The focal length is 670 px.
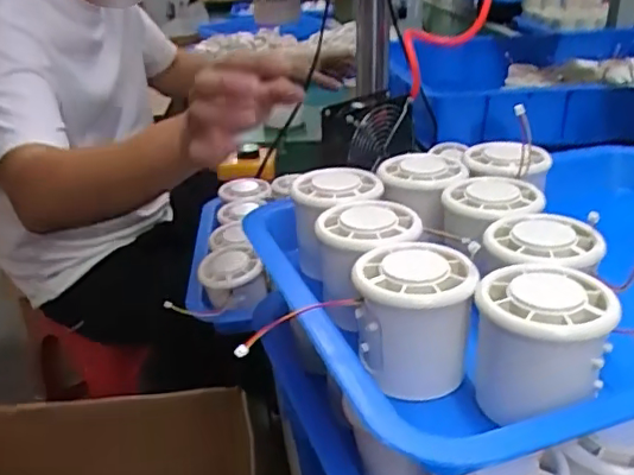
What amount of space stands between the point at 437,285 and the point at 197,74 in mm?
895

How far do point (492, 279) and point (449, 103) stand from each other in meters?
0.721

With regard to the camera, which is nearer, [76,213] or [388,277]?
[388,277]

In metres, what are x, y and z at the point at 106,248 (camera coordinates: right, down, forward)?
(-0.340, 0.018, 1.078)

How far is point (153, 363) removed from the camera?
1.236m

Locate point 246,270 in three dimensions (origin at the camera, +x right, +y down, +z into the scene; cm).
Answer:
(-5.9, 2.7, 55.9)

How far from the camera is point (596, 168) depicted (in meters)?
0.529

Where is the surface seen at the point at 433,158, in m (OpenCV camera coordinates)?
(0.080, -0.054, 0.456)

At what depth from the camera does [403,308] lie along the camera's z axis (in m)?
0.290

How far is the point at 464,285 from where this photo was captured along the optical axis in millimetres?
296

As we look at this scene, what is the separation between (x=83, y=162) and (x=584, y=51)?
113.5 centimetres

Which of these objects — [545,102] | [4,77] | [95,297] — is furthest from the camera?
[95,297]

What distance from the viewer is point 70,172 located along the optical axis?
65.3cm

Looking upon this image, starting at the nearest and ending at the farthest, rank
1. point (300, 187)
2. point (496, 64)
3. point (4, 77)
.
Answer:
point (300, 187), point (4, 77), point (496, 64)

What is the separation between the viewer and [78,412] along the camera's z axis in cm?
97.7

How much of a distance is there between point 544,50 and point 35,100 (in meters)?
0.979

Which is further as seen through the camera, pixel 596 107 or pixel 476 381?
pixel 596 107

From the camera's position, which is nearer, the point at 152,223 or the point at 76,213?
the point at 76,213

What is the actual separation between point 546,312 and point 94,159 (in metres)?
0.476

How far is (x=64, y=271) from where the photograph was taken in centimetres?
105.1

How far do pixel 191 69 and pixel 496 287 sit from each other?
2.988 ft

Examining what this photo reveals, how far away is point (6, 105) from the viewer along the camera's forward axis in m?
0.742

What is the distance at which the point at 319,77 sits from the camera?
3.619 feet
